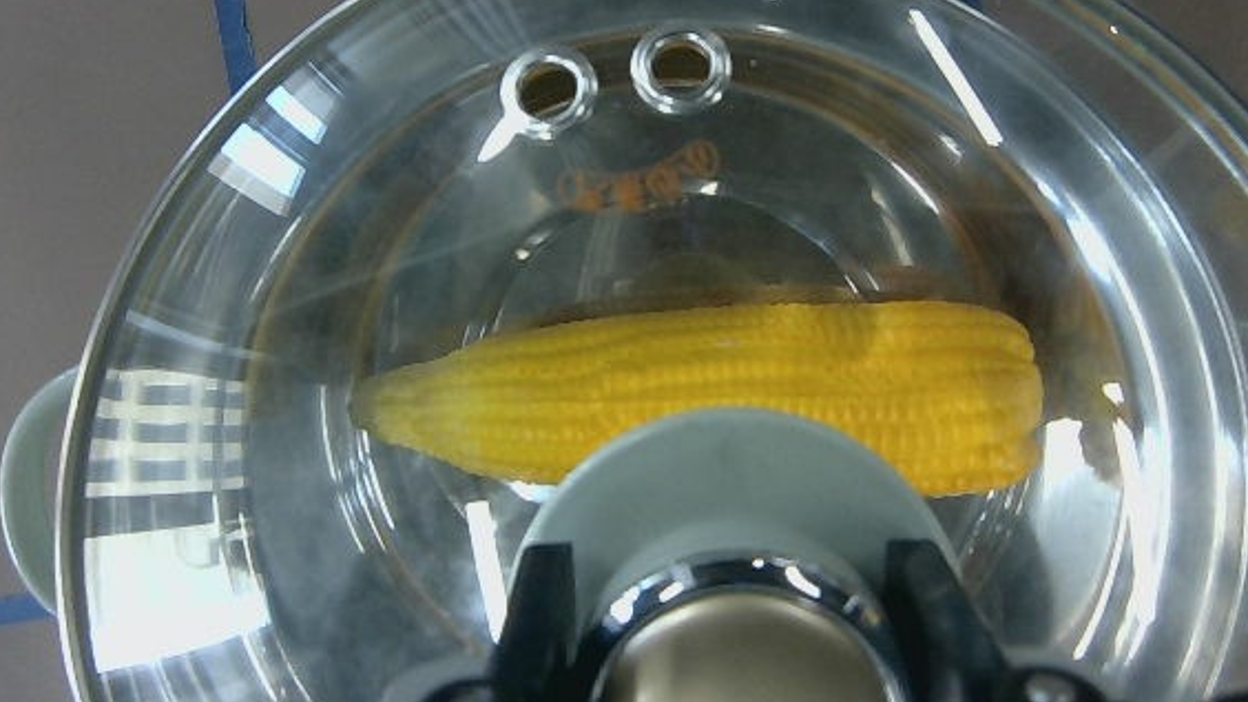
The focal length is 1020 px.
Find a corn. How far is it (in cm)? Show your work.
Position in the image: (928, 379)
Opposite edges: (355, 398), (1041, 398)
Size in the image = 1041 − 355 = 686 px
Real size ≈ 16.9 cm
Distance from the camera = focal length × real size ÷ size in the image = 1020 × 16.9 ÷ 686 = 25.1 cm
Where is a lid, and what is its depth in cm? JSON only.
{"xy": [653, 96], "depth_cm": 23.9}
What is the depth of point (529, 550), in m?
0.151
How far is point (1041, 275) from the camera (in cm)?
24.1
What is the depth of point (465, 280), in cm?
26.5
